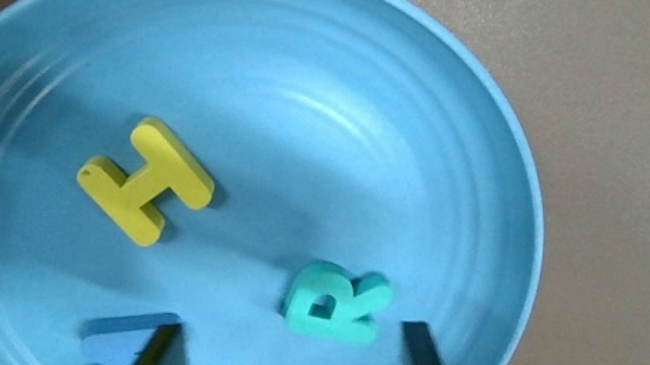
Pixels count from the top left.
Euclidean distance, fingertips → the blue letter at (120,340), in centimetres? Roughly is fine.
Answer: 7 cm
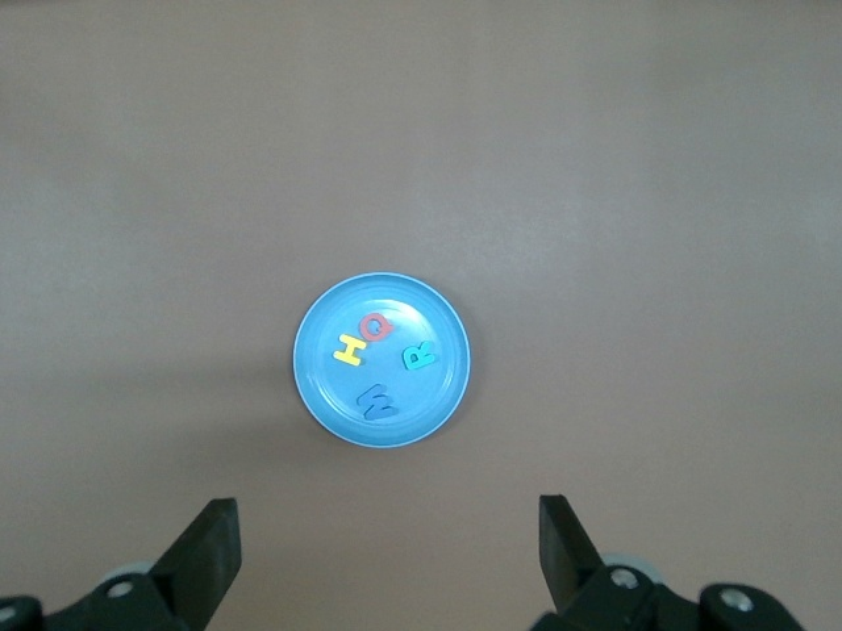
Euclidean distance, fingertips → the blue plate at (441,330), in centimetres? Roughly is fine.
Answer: 42 cm
